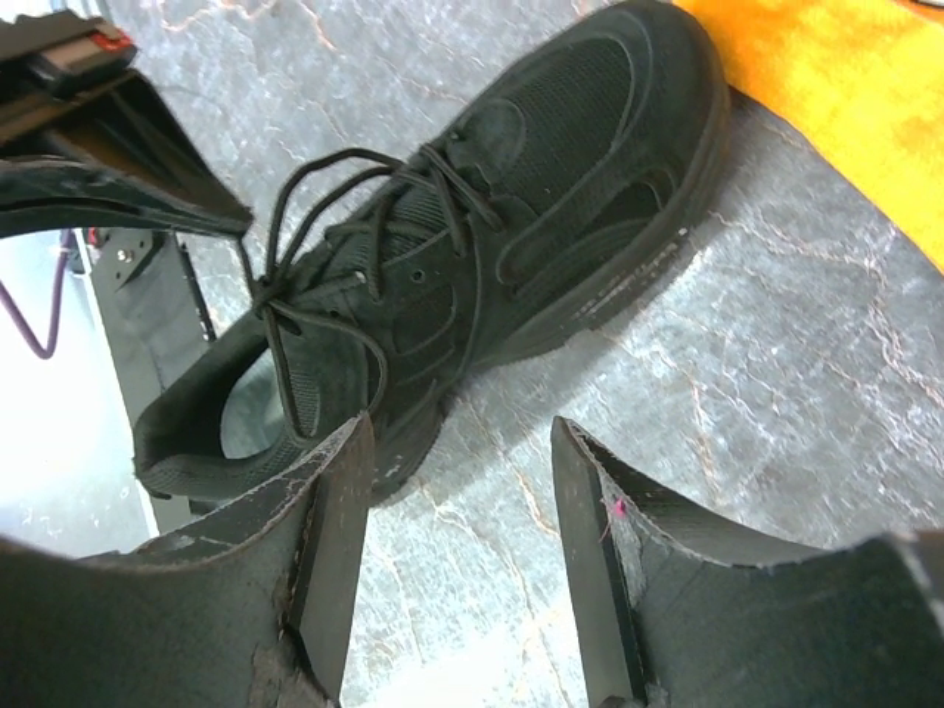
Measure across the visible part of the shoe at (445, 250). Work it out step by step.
True span ≈ 26.2 cm
Edges: (147, 489), (709, 40)
Apparent span = √((709 - 147)² + (489 - 40)²) = 719 px
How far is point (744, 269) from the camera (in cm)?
21.8
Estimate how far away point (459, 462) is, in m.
0.28
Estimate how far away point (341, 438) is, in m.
0.13
